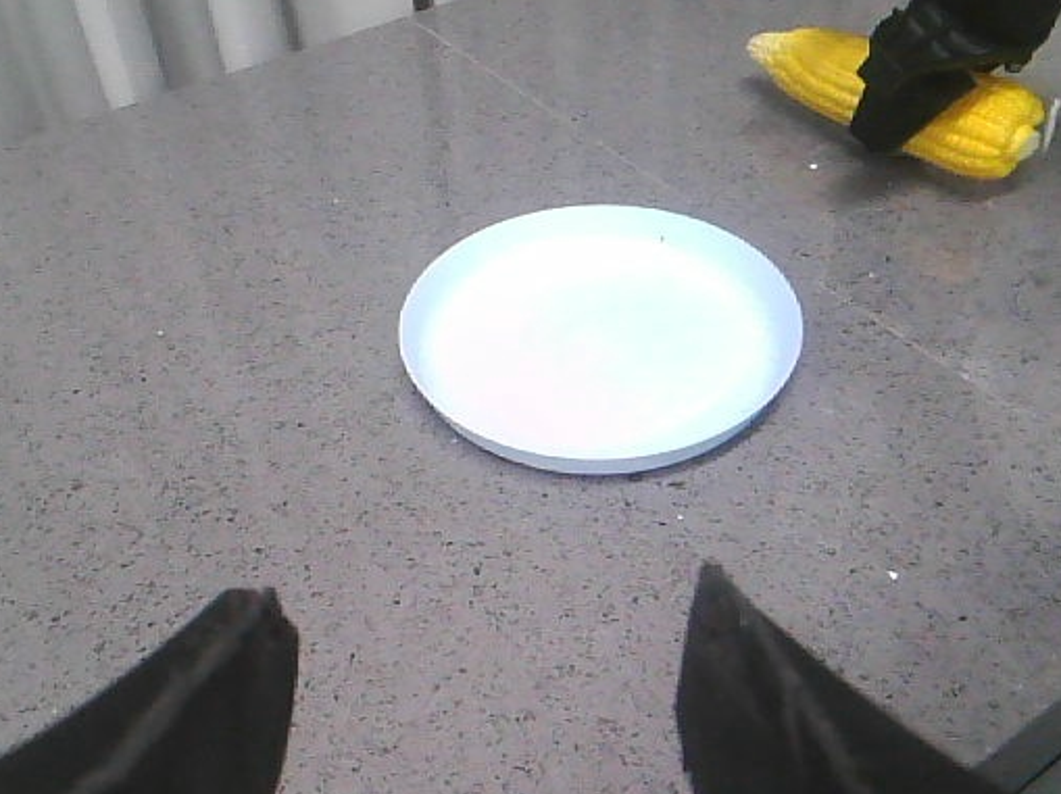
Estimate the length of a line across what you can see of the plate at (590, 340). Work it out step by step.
Actual span ≈ 17.9 cm
Edges: (401, 340), (801, 340)
Span in the image = 801 − 401 = 400 px
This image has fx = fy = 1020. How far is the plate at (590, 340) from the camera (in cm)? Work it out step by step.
Depth = focal length × actual span / span in the image = 1020 × 17.9 / 400 = 45.6 cm
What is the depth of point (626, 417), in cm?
44.2
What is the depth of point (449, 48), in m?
0.727
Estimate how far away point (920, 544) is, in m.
0.389
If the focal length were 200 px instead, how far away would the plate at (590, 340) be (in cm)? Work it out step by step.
Depth = focal length × actual span / span in the image = 200 × 17.9 / 400 = 8.9 cm
